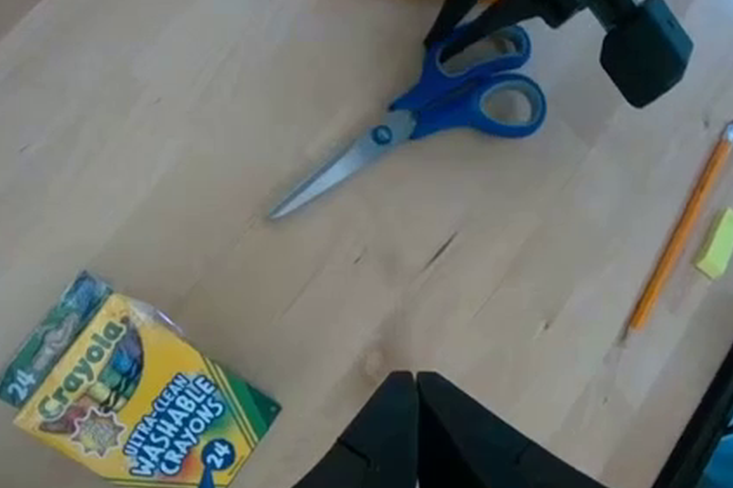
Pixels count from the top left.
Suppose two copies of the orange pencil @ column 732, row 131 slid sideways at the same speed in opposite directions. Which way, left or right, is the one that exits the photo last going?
Left.
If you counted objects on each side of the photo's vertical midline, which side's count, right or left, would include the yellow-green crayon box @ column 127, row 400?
Left.
